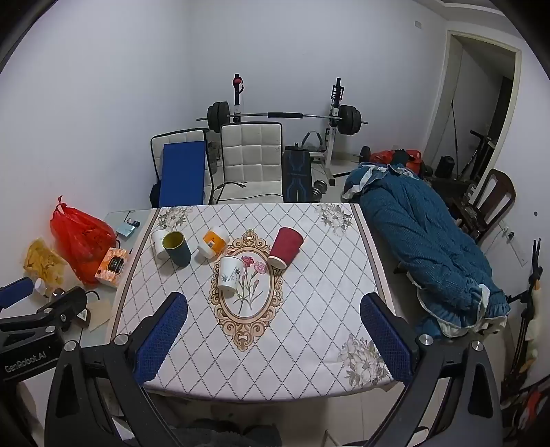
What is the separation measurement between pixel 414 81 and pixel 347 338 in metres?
2.854

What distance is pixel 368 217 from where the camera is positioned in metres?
1.588

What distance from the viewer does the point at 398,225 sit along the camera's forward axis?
1.297 metres

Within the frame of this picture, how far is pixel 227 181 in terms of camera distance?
4.771 feet

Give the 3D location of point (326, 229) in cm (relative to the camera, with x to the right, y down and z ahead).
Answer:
(19.4, -1.4, 76.5)

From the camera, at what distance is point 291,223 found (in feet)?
2.570

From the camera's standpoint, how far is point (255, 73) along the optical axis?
1.742 metres

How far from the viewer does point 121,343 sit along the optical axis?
6.0cm

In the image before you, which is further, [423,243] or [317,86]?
[317,86]

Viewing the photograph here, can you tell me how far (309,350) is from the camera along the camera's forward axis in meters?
0.485

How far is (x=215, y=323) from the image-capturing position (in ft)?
1.742

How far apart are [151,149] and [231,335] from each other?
1320 millimetres

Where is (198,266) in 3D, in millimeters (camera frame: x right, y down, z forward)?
(-243, 108, 652)

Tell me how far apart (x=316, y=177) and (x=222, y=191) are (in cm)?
125.2

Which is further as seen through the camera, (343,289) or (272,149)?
(272,149)

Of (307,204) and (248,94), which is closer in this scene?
(307,204)

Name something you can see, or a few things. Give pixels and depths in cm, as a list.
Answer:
- tablecloth (309, 327): 52.9 cm

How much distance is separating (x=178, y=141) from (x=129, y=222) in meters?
0.718
